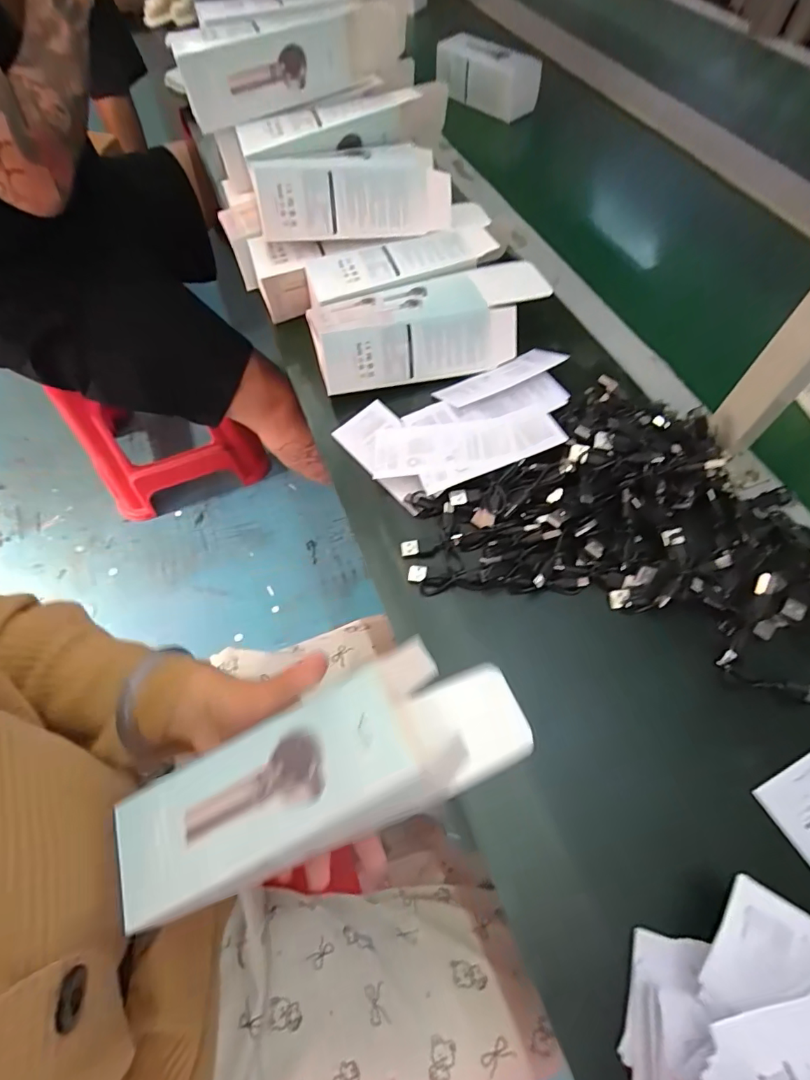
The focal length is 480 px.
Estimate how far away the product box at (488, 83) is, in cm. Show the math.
Opposite edges: (435, 59), (538, 96)
Actual size ≈ 17.2 cm
Size in the image = sqrt((538 - 435)^2 + (96 - 59)^2) = 109 px
Distance = focal length * actual size / size in the image = 480 * 17.2 / 109 = 75.7 cm
